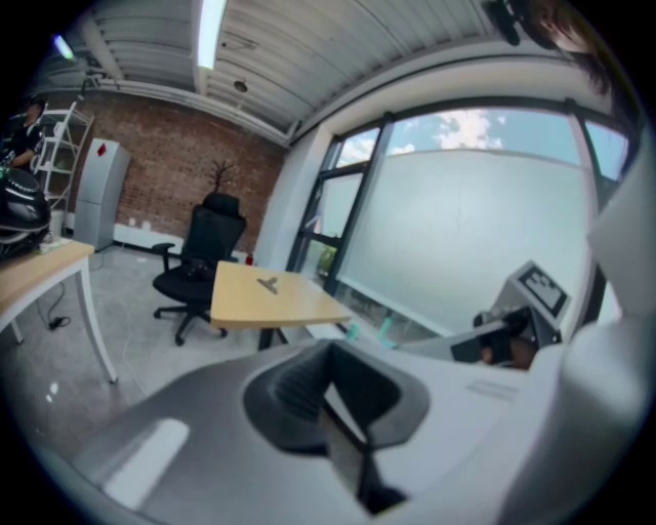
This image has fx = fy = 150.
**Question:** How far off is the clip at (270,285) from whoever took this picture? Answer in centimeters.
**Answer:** I'd say 74.2 centimeters.

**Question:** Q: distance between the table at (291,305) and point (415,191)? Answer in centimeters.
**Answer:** Approximately 119.1 centimeters.

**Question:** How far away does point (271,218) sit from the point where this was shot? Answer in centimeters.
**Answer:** About 243.0 centimeters from the camera.

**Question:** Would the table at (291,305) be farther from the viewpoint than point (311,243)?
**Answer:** nope

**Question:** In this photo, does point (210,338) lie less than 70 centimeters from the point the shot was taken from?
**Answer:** nope

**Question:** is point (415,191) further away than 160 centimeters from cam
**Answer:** nope

